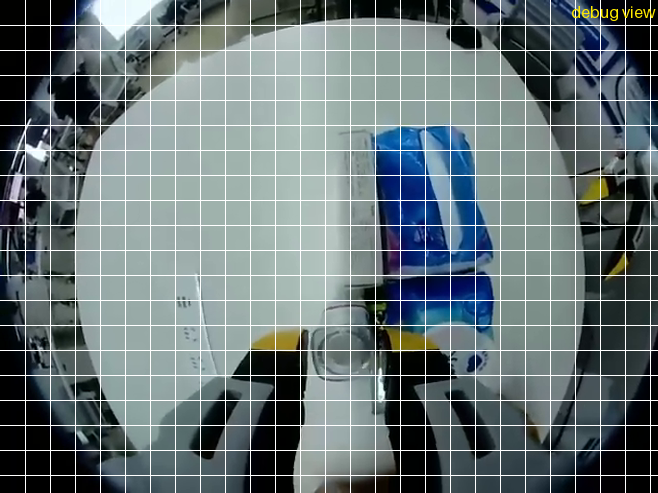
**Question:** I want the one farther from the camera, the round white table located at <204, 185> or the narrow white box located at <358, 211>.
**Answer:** round white table

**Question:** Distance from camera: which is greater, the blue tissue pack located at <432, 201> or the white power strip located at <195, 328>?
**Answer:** white power strip

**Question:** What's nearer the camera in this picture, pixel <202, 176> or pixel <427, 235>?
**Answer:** pixel <427, 235>

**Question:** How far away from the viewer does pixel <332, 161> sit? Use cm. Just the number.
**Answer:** 22.5

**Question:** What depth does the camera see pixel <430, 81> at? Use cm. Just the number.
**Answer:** 23.4

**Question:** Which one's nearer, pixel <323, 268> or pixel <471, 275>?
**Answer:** pixel <471, 275>

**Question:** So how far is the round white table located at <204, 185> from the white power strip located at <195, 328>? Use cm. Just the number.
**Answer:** 18.2

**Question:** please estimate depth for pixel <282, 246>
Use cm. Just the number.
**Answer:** 21.8

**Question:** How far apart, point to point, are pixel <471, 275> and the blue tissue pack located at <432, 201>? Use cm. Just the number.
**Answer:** 7.3

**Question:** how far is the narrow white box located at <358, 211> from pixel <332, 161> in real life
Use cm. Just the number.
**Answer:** 10.0

